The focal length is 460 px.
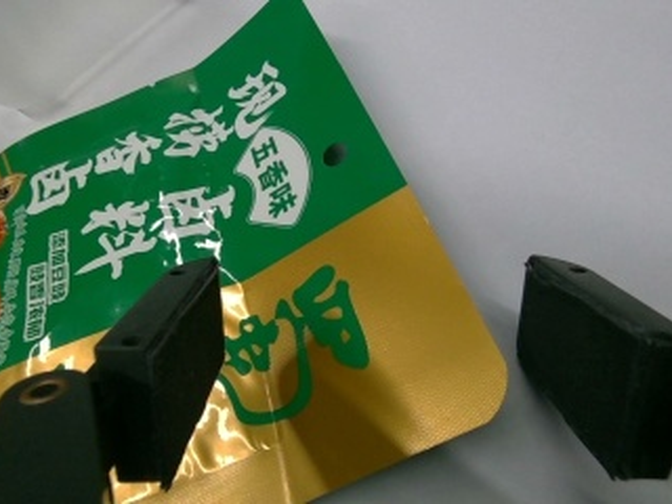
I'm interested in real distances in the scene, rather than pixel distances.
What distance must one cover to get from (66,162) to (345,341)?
0.13 m

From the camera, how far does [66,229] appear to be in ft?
0.48

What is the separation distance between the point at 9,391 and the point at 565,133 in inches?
5.81

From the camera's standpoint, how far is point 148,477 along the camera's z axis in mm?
67

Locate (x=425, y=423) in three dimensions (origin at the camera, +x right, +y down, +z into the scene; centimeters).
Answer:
(1.8, 3.4, 9.1)

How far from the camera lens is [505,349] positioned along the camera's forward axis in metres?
0.10

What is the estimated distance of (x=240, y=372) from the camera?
11.3cm

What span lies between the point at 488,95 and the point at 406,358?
0.326 feet

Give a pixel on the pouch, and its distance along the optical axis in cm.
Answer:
[200, 211], 14.1 cm

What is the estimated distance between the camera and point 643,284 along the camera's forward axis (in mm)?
108

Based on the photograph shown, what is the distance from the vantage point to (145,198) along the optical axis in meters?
0.14

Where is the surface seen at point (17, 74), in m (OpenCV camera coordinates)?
(-0.136, -0.076, 0.192)

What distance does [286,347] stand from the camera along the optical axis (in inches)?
4.38

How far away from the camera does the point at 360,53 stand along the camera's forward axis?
0.592 feet

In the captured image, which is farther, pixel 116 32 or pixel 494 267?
pixel 116 32

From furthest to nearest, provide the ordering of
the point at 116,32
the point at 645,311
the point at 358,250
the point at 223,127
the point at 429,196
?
the point at 116,32 > the point at 223,127 > the point at 429,196 > the point at 358,250 > the point at 645,311

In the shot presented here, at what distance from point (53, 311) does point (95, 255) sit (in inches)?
0.78

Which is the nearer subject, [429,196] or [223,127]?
[429,196]
